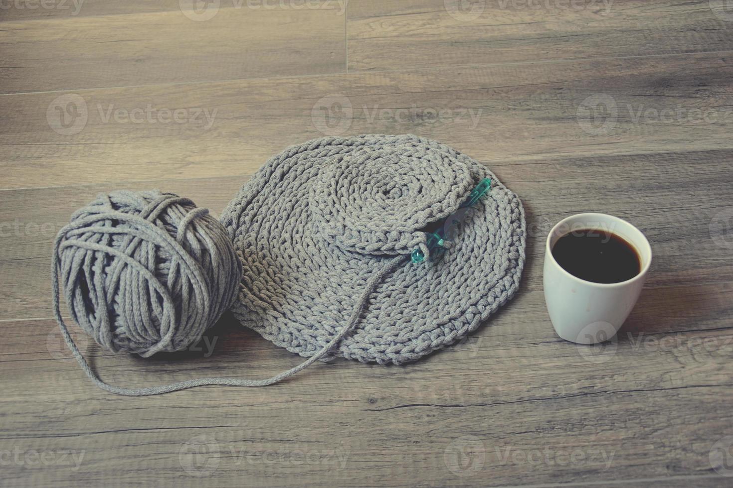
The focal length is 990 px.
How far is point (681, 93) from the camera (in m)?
0.99
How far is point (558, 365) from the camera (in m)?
0.78
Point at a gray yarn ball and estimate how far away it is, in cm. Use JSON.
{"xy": [146, 271], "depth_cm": 72.3}
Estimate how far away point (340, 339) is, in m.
0.79
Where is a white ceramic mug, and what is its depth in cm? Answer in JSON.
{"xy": [588, 297], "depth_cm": 73.1}
